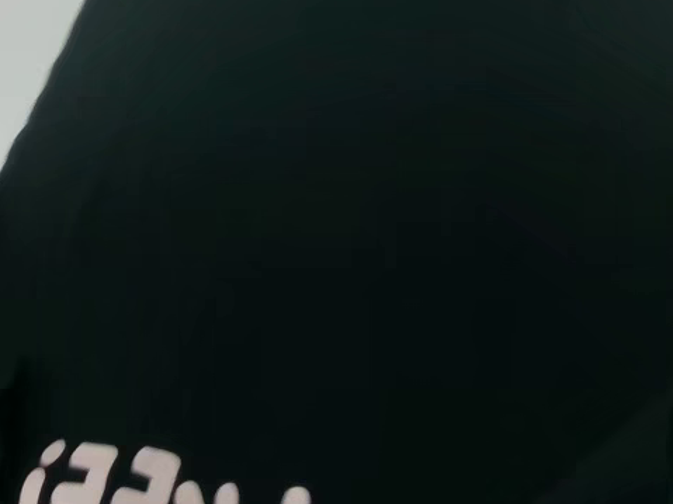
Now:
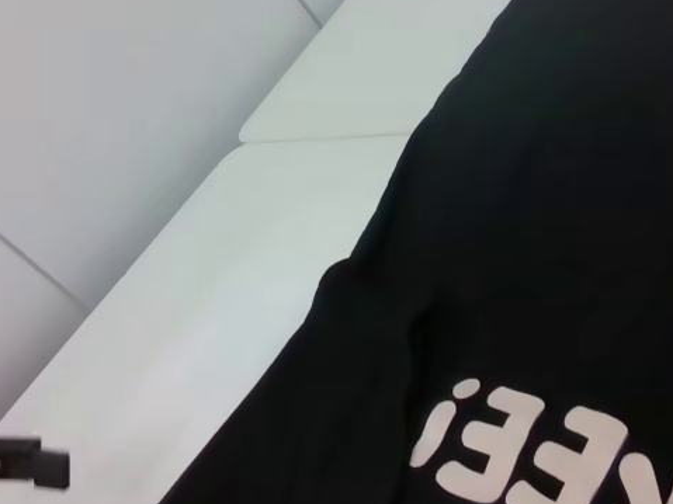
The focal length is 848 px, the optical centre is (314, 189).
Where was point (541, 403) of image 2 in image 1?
[115, 451]
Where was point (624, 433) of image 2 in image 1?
[178, 464]
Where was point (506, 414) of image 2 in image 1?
[86, 470]
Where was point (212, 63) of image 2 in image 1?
out of view
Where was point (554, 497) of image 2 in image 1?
out of view
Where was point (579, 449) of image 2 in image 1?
[145, 489]
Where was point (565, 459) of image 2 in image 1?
[134, 501]
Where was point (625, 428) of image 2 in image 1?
[179, 460]
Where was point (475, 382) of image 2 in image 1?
[61, 443]
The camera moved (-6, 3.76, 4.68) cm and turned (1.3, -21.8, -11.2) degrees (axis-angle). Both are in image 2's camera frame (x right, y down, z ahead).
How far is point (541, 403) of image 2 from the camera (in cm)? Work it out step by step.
Match in image 1: (115, 451)
Lens distortion: small
Corrected for the turn = (115, 451) rotated by (-1.3, 21.8, 11.2) degrees = (392, 454)
Shift in x = 392 - 541 = -149 px
Pixels from centre = 392 - 314 = 78 px
Depth = (focal length * move right - pixels from centre * move ahead) / shift = (848 * (-6) - 78 * 4.68) / (-149) = (-5088 - 365.04) / (-149) = -5453.04 / (-149) = 36.6 cm
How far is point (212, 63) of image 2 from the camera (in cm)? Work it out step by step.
Match in image 1: out of view, so can't triangulate
Depth by eye ~ 89.3 cm
